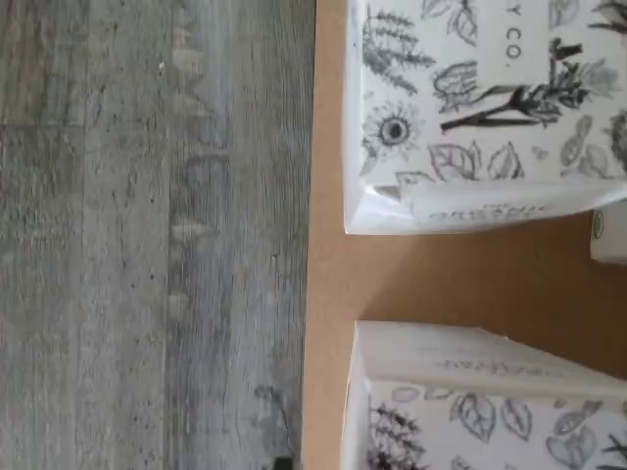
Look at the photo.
I wonder if the spot at (369, 436) is further away from the camera than the spot at (128, 137). Format: JSON
=> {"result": false}
how far the spot at (29, 230) from the spot at (222, 269)
In centimetres, please. Format: JSON
=> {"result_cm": 12.5}
In this picture, how far from the camera is the spot at (50, 140) in centimetres? Format: JSON
=> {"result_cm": 38.2}
What depth would a depth sensor at the camera report for the spot at (215, 366) in centimetres? Format: JSON
=> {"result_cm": 37.8}
I want to know how far the spot at (215, 366) is from the spot at (50, 140). In centimetres, please. Format: JSON
=> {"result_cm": 17.9}
Checking: how far is the spot at (7, 88) from my camera right now in centimetres? Format: JSON
=> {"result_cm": 38.3}
Give me the range from the camera to the spot at (29, 230). In centimetres, please. Format: JSON
=> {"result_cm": 38.0}
Estimate the distance between the camera and the spot at (222, 269). In centimetres, please. Format: JSON
=> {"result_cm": 38.0}
